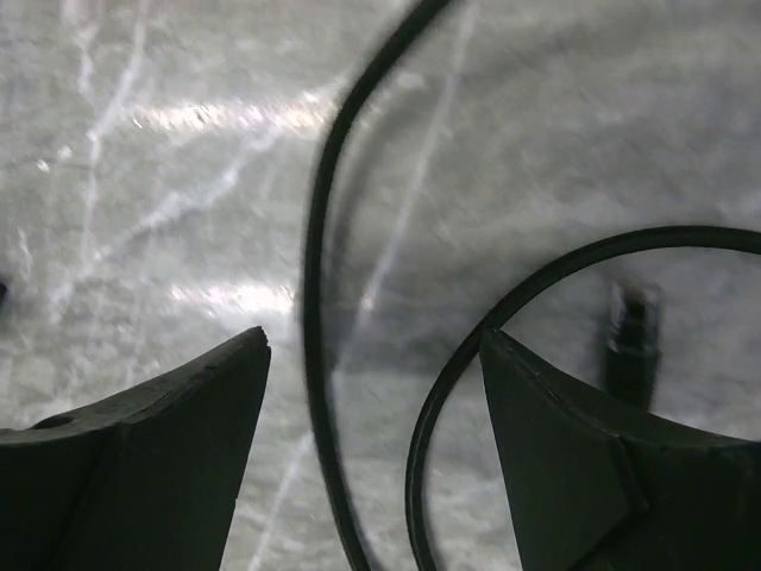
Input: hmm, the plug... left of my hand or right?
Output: right
